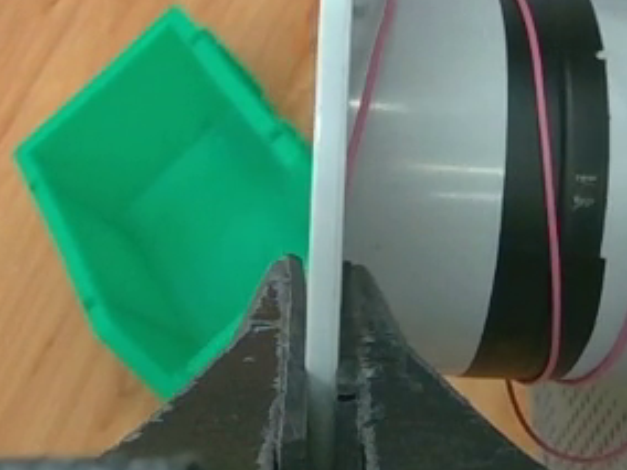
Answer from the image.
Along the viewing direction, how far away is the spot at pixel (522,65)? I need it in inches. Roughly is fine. Roughly 6 in
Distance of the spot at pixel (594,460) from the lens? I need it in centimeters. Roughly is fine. Roughly 18 cm
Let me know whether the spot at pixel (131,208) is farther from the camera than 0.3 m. Yes
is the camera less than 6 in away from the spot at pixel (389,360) Yes
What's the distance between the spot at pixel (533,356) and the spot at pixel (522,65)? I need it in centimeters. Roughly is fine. Roughly 5 cm
